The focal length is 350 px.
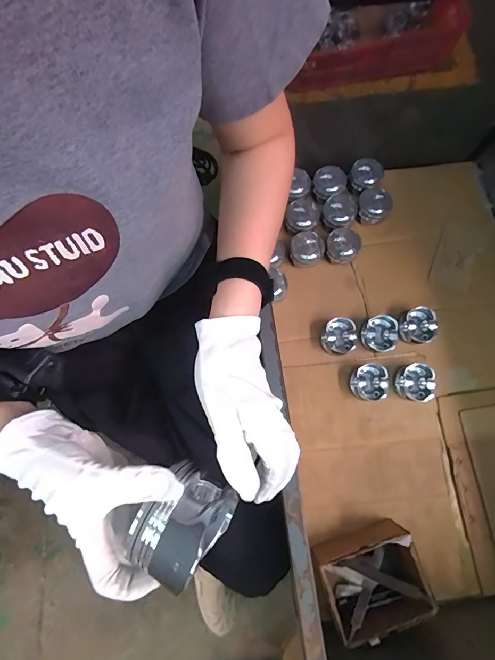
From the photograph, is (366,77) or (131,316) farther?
(366,77)

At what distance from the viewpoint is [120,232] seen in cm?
23.1

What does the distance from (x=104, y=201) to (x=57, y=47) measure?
0.073 metres

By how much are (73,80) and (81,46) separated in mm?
14

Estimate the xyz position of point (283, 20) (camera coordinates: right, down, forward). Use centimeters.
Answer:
(2.4, -20.7, 23.5)

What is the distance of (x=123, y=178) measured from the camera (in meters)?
0.211

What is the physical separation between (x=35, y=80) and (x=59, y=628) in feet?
4.047

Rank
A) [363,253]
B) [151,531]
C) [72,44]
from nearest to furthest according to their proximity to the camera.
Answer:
[72,44] < [151,531] < [363,253]

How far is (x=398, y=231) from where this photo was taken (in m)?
0.979

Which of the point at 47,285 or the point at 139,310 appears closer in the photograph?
the point at 47,285

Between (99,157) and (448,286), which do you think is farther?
(448,286)

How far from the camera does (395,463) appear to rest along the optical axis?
2.704 feet

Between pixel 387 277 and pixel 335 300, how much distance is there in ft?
0.705

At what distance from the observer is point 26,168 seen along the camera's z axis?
0.179 metres

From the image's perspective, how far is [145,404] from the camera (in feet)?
1.538

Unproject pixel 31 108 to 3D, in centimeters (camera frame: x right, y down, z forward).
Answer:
(-10.0, -10.3, 16.3)

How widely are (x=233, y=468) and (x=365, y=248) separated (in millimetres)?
898

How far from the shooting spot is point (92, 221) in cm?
21.6

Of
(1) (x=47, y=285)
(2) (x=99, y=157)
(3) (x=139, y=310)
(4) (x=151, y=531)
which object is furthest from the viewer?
(3) (x=139, y=310)

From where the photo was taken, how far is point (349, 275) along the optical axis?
0.904 metres

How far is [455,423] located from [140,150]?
89.7cm

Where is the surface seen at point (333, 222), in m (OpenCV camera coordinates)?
(0.218, -0.273, 0.891)

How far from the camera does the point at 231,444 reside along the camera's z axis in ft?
0.904
